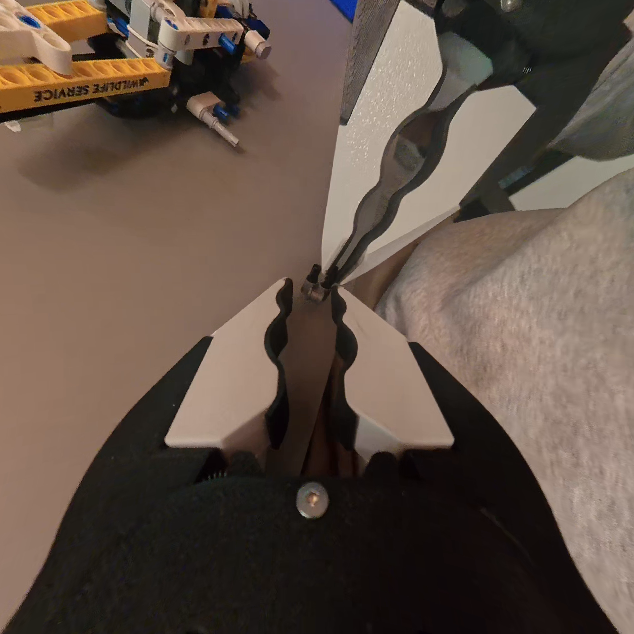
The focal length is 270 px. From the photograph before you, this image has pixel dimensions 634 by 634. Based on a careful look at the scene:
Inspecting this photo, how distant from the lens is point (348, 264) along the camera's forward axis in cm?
13.3

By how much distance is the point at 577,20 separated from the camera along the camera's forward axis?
89mm

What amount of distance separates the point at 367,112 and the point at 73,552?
5.75 inches

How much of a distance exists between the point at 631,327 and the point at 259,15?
1.168 ft

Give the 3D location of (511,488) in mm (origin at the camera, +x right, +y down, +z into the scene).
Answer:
(39, 35, 56)

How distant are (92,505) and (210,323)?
87 mm

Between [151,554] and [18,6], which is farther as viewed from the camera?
[18,6]

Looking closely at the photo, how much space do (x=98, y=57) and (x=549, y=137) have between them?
0.655ft

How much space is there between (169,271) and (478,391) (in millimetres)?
162

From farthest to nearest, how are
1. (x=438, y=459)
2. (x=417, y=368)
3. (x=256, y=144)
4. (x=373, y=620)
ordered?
(x=256, y=144)
(x=417, y=368)
(x=438, y=459)
(x=373, y=620)

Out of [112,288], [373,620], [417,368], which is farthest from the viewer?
[112,288]

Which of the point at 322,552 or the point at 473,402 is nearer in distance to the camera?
the point at 322,552

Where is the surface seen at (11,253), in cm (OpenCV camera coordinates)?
(-11.3, -2.4, 10.1)

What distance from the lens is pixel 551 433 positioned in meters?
0.122

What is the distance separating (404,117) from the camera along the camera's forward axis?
10.5 cm

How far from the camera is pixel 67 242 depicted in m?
0.111

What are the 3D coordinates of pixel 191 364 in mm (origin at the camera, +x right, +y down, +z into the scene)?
(-39, 14, 84)

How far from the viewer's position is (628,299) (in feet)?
0.447

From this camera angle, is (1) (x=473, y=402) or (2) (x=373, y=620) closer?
(2) (x=373, y=620)

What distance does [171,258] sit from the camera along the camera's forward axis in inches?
5.21

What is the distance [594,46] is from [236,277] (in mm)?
167

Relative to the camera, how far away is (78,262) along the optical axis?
0.364 feet

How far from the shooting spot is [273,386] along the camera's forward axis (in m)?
0.078
